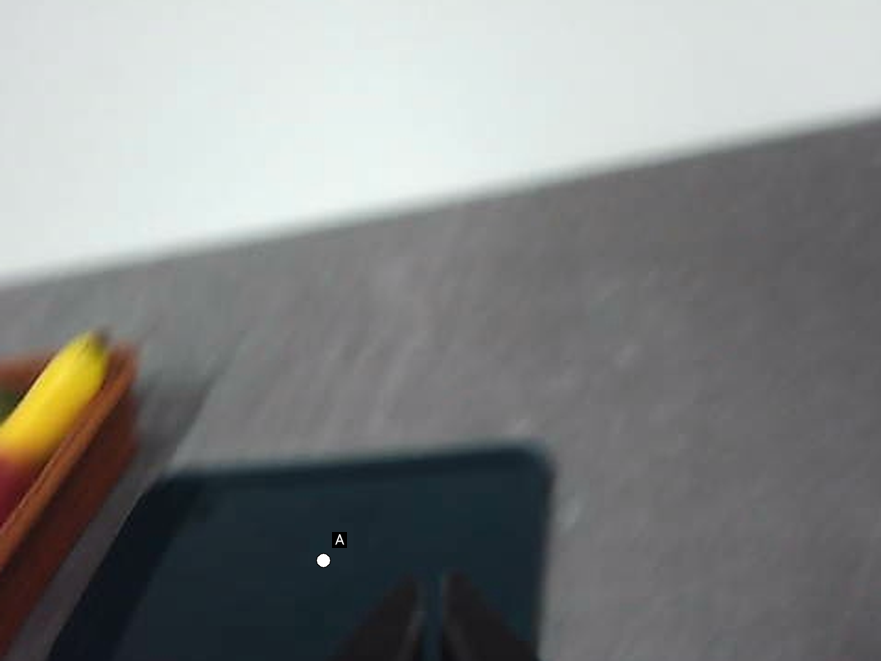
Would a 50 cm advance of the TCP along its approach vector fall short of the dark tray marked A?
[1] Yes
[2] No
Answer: [2]
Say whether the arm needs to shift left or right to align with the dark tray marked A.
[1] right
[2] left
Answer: [2]
